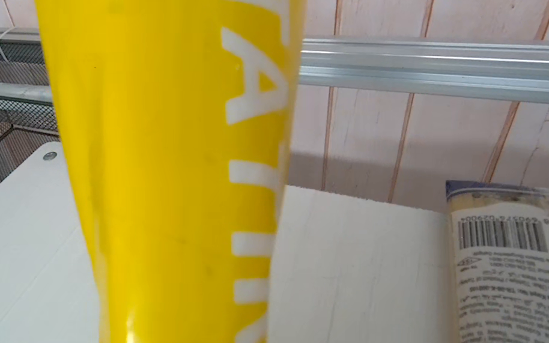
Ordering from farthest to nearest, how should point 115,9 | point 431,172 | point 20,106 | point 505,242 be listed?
1. point 431,172
2. point 20,106
3. point 505,242
4. point 115,9

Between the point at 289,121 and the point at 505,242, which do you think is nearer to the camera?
the point at 289,121

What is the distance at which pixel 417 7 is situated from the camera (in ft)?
1.18

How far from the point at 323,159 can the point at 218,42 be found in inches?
15.93

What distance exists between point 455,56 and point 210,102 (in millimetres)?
311

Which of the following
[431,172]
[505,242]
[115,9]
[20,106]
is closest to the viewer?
[115,9]

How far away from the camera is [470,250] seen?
0.702ft

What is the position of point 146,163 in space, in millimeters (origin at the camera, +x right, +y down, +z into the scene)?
(-21, -1, 61)

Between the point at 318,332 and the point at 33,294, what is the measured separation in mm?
160

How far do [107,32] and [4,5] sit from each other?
1.723 ft

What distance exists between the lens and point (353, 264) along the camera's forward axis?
0.23 metres

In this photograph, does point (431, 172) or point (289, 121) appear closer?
point (289, 121)

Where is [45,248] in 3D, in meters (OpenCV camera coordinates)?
(-0.150, 0.047, 0.235)

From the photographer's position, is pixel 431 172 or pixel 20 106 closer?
pixel 20 106

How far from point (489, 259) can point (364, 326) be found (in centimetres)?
6.0

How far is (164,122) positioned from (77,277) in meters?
0.20

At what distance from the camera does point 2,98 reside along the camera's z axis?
351mm

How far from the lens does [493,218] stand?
0.23 metres

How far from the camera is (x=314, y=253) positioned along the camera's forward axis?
0.781 feet

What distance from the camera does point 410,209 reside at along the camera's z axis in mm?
262

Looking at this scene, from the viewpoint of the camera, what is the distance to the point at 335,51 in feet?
1.16

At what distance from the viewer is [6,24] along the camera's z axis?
46.0 cm

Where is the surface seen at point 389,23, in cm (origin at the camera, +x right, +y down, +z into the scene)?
(8.9, -11.6, 37.2)
